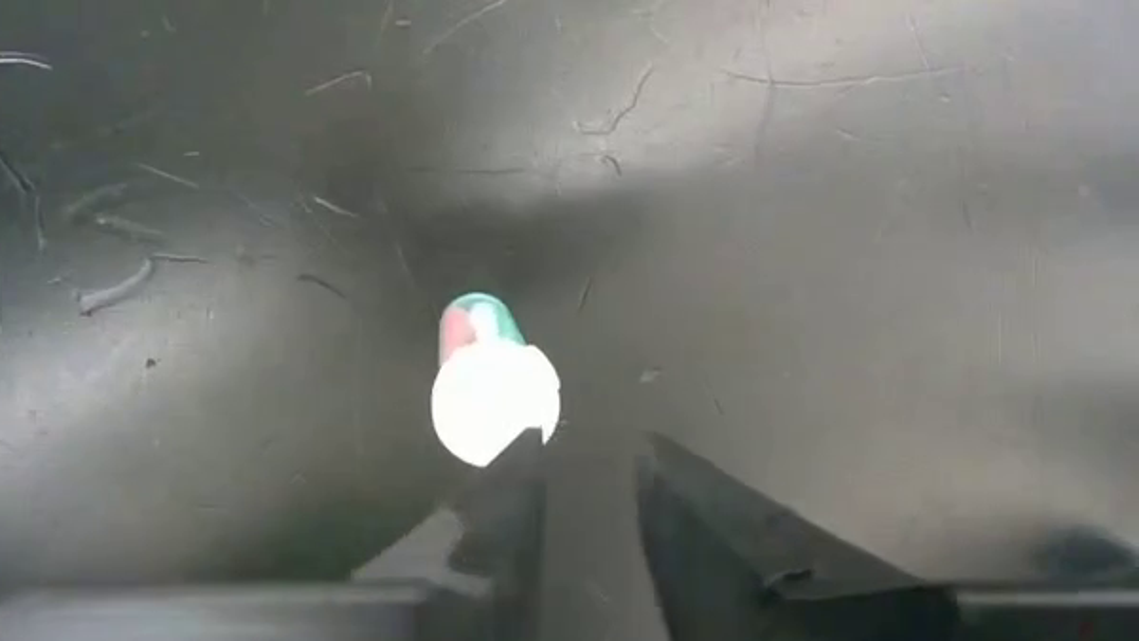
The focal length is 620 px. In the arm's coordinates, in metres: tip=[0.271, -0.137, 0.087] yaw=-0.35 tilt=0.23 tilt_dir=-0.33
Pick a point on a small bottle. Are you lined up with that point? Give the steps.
Small bottle: at (497, 385)
Spot straight below the gripper: (514, 327)
Gap right in the picture: about -0.014 m
Gap up in the picture: about 0.006 m, ignoring height (the point only appears below the landing spot because of the viewpoint)
Picture right, in the arm's axes = (cos(yaw), sin(yaw)) = (cos(-0.35), sin(-0.35)) = (0.939, -0.343)
Picture up, in the arm's axes = (-sin(yaw), cos(yaw)) = (0.343, 0.939)
Move = gap right * picture right + gap up * picture up = -0.014 * (0.939, -0.343) + 0.006 * (0.343, 0.939) = (-0.011, 0.010) m
New position = tip + move = (0.271, -0.137) + (-0.011, 0.010) = (0.260, -0.127) m
Distance to move = sqrt((-0.011)^2 + 0.010^2) = 0.015 m
Lined up (within 0.02 m)? 0.015 < 0.02, so yes
